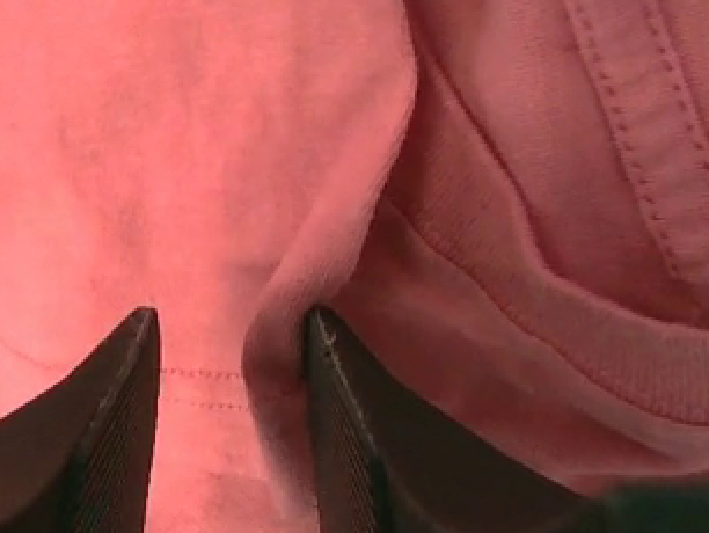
**Question:** Checking: how far is the spot at (225, 420) from my camera right now?
**Answer:** 17.3 centimetres

**Question:** Need depth of the spot at (22, 392) from the camera.
**Answer:** 20.3 centimetres

**Question:** Tell me the distance from the camera to the spot at (550, 179).
**Answer:** 13.3 centimetres

